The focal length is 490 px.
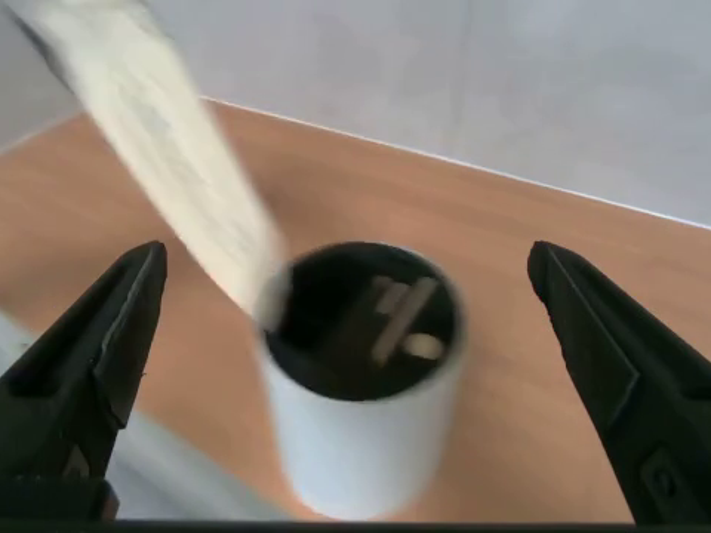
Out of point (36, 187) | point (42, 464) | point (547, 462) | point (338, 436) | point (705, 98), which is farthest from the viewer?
point (36, 187)

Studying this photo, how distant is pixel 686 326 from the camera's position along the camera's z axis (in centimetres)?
59.3

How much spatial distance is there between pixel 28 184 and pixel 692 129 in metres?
1.059

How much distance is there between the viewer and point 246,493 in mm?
460

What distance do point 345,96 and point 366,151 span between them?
0.337 feet

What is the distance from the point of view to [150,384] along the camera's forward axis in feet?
1.748

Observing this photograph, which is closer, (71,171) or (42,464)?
(42,464)

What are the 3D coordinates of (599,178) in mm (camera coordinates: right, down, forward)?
(359, -131, 745)

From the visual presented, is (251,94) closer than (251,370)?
No

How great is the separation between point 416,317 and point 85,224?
2.111 ft

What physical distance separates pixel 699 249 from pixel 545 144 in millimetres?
249

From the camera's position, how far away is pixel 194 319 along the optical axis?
1.977 feet

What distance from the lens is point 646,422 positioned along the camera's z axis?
83mm

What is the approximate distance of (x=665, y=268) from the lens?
66.4cm

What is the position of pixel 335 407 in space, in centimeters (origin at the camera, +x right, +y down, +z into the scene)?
(-1.3, 8.8, 30.0)

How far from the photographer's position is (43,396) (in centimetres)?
7.3

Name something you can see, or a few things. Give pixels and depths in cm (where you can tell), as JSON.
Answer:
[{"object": "holder", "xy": [360, 415], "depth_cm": 30.3}, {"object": "blade", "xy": [163, 141]}]

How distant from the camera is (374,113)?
851mm
